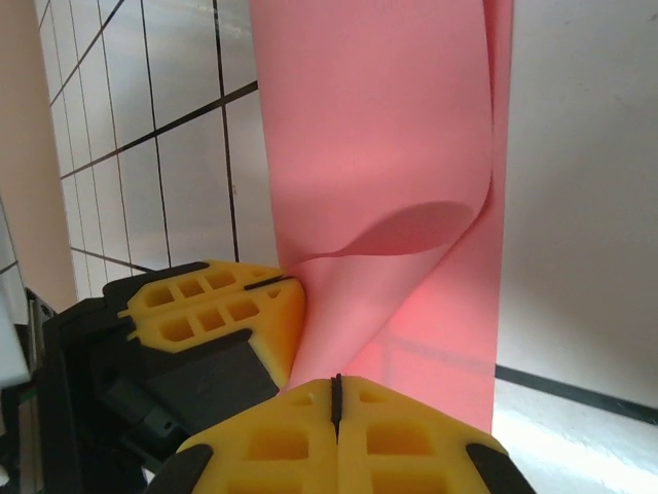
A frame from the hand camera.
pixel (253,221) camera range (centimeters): 19.5
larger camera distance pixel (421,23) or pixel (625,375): pixel (421,23)
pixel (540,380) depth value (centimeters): 10.1
